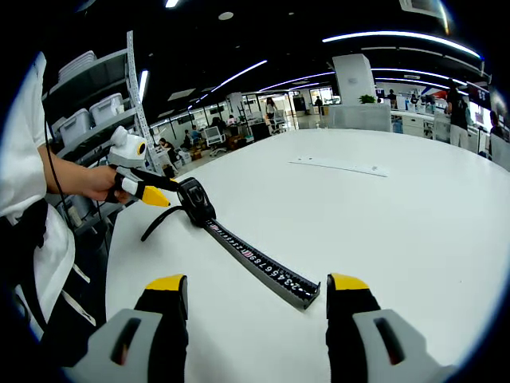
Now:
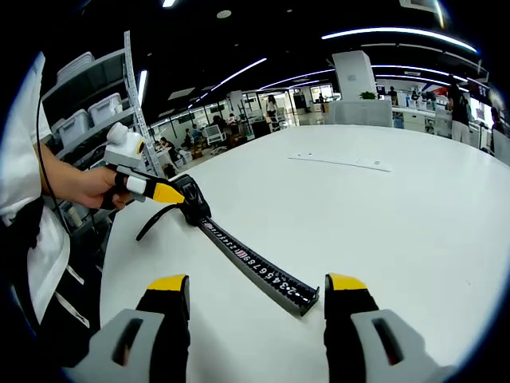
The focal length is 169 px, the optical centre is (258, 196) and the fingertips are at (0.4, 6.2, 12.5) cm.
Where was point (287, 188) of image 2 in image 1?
[289, 192]
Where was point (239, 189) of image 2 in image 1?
[242, 192]
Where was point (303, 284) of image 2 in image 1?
[305, 280]
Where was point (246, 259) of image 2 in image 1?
[252, 258]
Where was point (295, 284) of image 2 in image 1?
[298, 280]
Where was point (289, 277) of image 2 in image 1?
[293, 274]
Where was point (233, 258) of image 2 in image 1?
[240, 257]
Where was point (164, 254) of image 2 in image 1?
[169, 254]
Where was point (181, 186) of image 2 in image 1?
[187, 189]
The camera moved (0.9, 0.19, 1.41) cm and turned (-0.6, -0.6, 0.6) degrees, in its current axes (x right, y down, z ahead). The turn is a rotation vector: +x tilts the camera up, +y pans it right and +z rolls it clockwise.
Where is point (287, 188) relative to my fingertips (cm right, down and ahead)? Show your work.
Same point in image 1: (289, 192)
Lens distortion: small
Without the rotation = (289, 192) rotated by (0.6, 0.6, -0.6) degrees = (291, 190)
Disparity in x = 291 − 287 = 4 px, too small to triangulate
Estimated depth ≈ 32.3 cm
Right of the camera = (x − centre x) × depth ÷ focal length = (287 − 258) × 32.3 ÷ 169 = 5.5 cm
Down from the camera = (y − centre y) × depth ÷ focal length = (188 − 196) × 32.3 ÷ 169 = -1.5 cm
From the fingertips = (right, down, depth) − fingertips = (5.5, -1.5, 32.3) − (0.4, 6.2, 12.5) = (5.1, -7.7, 19.8) cm
Between the fingers? no
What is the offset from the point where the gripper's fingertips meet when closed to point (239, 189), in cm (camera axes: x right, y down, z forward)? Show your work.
Same point in image 1: (242, 192)
Lens distortion: small
Without the rotation = (242, 192) rotated by (0.6, 0.6, -0.6) degrees = (244, 190)
Disparity in x = 244 − 239 = 5 px, too small to triangulate
Estimated depth ≈ 37.7 cm
Right of the camera = (x − centre x) × depth ÷ focal length = (239 − 258) × 37.7 ÷ 169 = -4.2 cm
Down from the camera = (y − centre y) × depth ÷ focal length = (189 − 196) × 37.7 ÷ 169 = -1.6 cm
From the fingertips = (right, down, depth) − fingertips = (-4.2, -1.6, 37.7) − (0.4, 6.2, 12.5) = (-4.6, -7.8, 25.2) cm
Between the fingers? no
